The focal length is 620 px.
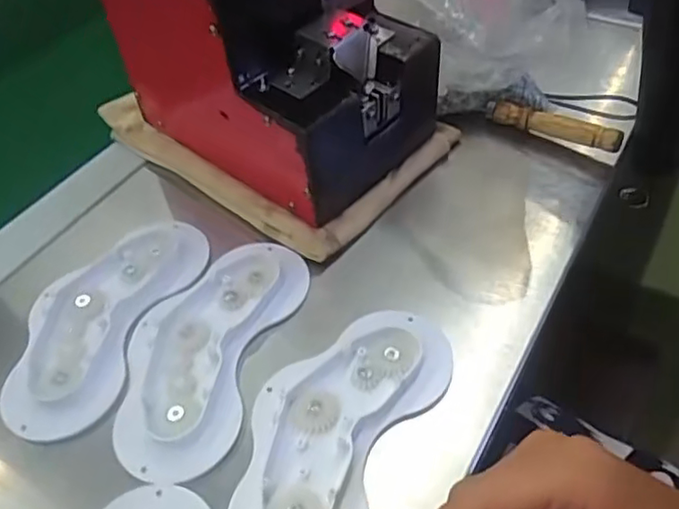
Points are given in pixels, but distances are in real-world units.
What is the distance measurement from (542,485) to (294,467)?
0.120m

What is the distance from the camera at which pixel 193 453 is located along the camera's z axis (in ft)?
1.011

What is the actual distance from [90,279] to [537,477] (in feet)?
0.917

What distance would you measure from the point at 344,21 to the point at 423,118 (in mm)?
90

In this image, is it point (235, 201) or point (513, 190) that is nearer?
point (235, 201)

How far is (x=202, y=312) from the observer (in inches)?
14.11

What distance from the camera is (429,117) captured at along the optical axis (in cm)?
43.5

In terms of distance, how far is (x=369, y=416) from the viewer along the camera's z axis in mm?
305

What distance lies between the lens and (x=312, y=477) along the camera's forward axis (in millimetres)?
289

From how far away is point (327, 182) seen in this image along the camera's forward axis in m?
0.372

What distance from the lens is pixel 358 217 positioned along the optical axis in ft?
1.306

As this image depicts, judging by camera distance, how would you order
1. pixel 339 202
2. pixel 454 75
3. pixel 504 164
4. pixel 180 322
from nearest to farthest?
pixel 180 322 < pixel 339 202 < pixel 454 75 < pixel 504 164

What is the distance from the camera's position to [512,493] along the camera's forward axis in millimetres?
219

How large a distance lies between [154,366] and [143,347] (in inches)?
0.68

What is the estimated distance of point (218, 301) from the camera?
364 mm

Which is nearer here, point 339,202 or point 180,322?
point 180,322

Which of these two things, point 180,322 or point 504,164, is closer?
point 180,322

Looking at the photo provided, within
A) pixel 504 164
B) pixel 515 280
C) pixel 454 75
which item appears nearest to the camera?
pixel 454 75

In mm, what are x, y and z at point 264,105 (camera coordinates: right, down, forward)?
(-43, -86, 357)

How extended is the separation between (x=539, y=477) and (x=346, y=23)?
27.2 centimetres

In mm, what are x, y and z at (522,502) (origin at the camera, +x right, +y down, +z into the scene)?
(64, 87, 218)

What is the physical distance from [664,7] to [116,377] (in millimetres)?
960

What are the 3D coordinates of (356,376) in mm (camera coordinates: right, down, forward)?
(9, 63, 321)
